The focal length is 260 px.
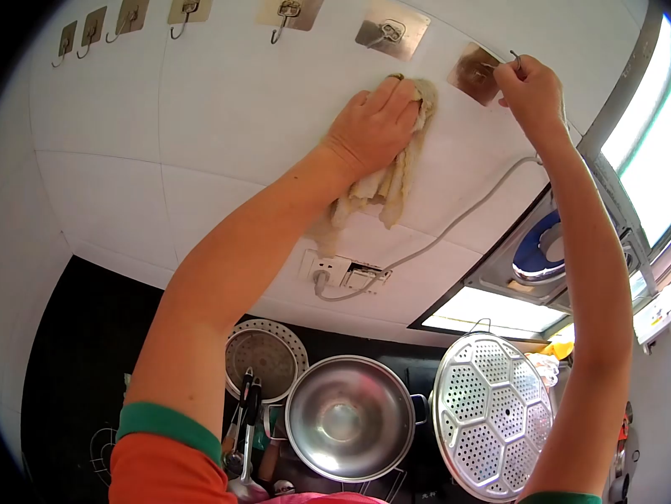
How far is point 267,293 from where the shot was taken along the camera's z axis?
0.639 m

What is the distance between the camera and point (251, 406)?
1.561ft

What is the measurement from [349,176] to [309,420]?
1.722ft

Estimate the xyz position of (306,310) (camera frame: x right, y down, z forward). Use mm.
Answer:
(-75, 147, 647)

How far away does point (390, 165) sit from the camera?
30.7cm

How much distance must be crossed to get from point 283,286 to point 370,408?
37.5 centimetres

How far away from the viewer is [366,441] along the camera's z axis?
491 millimetres

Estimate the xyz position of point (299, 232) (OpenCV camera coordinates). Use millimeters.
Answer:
(-35, -19, 246)

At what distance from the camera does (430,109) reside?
245mm

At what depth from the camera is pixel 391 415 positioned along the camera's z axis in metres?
0.530

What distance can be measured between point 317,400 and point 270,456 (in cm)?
18.3

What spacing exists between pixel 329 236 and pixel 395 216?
10.9 centimetres

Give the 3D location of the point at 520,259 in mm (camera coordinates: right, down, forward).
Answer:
(419, 12, 482)

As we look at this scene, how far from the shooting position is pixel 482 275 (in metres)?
0.473

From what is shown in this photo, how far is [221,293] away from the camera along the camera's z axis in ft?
0.592

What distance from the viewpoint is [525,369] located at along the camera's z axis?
560 mm
